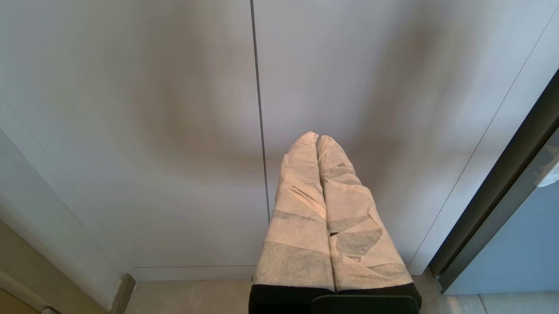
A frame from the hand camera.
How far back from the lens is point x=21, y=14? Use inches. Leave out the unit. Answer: 17.4
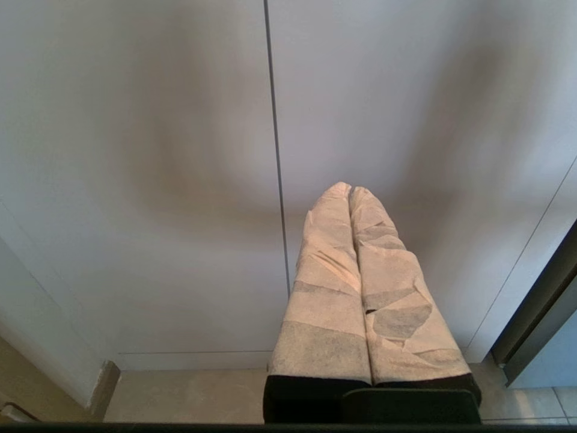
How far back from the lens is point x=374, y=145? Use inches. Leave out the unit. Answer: 22.0
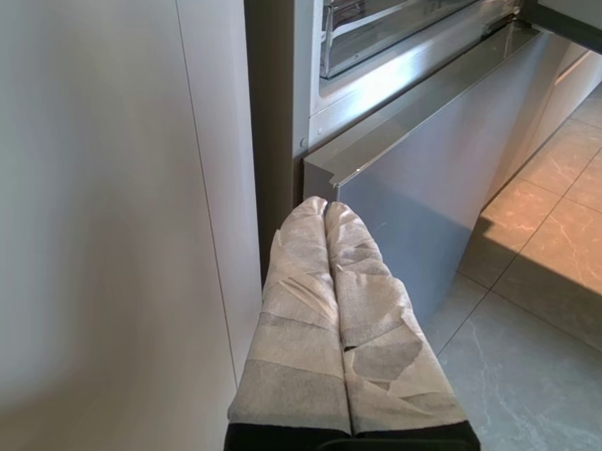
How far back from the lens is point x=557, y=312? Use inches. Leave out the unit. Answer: 52.6
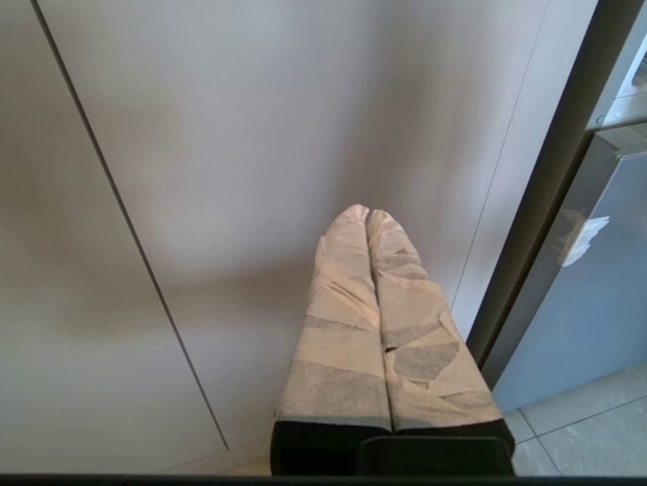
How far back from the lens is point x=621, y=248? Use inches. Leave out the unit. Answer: 26.5
